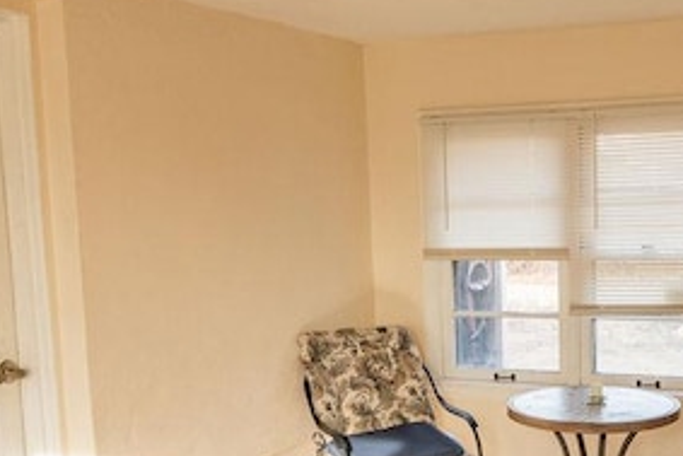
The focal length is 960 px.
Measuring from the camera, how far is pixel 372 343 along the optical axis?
13.8ft

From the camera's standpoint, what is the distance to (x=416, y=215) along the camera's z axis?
4448 millimetres

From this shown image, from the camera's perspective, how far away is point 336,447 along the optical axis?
3752mm

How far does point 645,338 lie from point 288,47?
1.93 meters

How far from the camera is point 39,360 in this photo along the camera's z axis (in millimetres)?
3117

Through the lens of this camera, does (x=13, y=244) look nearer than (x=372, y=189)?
Yes

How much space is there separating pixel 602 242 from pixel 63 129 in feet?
7.10

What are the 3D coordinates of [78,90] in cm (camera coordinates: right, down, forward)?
(-78, -41, 311)

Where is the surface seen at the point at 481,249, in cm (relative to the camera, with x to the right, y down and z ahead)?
(63, 10, 428)

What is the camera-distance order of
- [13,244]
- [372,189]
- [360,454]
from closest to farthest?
1. [13,244]
2. [360,454]
3. [372,189]

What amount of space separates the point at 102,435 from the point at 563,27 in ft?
7.94

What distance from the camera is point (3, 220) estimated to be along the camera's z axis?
10.1ft

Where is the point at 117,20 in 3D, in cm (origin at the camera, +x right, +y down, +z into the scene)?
(-69, -65, 326)

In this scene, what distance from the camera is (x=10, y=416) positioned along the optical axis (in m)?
3.08

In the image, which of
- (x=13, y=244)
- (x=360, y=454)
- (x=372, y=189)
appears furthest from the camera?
(x=372, y=189)

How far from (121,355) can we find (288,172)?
114cm

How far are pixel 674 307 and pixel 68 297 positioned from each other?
7.64 feet

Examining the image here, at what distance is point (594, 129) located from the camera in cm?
400

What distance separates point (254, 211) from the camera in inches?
150

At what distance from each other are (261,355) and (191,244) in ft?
1.94

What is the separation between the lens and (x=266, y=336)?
12.7 ft

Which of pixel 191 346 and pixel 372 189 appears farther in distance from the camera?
pixel 372 189
